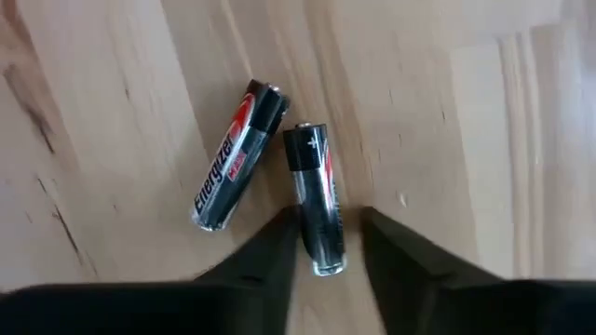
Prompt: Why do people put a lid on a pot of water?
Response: A lid traps heat, so the water boils faster.

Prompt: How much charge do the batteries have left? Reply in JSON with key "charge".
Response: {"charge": "can't tell from the photo"}

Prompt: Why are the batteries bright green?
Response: They aren't green; they are mostly black with some red and silver.

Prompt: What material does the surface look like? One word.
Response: Wood

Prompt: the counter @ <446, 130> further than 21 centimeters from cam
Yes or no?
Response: no

